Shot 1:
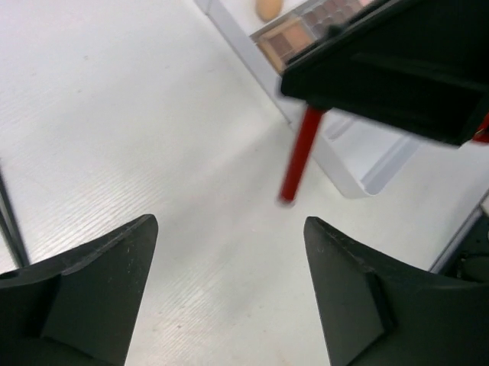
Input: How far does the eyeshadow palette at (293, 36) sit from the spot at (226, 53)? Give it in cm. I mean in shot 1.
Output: About 8.8 cm
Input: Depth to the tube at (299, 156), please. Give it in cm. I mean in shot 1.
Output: About 15.7 cm
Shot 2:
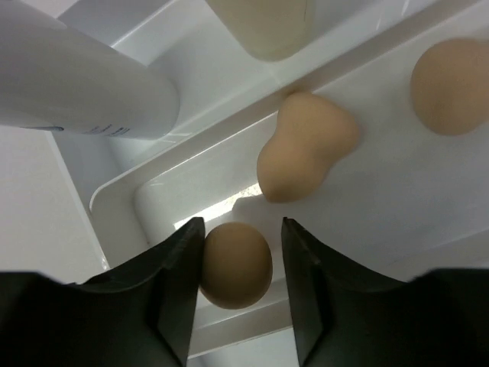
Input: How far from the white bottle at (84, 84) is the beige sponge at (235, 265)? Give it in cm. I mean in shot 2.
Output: About 9.2 cm
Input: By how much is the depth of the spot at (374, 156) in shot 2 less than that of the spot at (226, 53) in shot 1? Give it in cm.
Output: 21.4 cm
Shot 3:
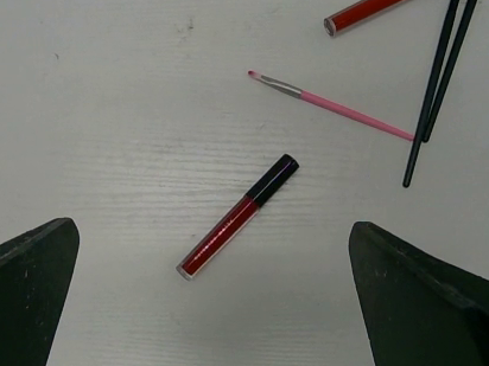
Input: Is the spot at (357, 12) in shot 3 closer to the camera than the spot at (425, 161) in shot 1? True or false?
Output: True
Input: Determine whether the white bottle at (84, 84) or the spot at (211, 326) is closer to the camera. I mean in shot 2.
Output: The white bottle at (84, 84)
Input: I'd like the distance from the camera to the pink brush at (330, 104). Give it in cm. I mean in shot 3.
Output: About 31.1 cm
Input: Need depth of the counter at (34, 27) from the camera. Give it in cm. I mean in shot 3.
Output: About 32.1 cm
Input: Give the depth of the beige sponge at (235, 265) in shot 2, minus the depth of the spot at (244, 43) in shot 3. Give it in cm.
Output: -19.4 cm
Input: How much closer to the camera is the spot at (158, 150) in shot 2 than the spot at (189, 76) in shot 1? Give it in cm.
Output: 15.9 cm
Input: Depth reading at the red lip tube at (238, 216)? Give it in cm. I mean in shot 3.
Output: About 29.7 cm
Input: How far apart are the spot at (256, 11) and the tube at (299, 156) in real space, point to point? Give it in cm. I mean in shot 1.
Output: About 30.9 cm
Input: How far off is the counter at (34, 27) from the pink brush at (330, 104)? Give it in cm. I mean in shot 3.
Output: About 21.4 cm
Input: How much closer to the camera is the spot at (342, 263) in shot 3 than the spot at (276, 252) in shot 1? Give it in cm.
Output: 5.0 cm
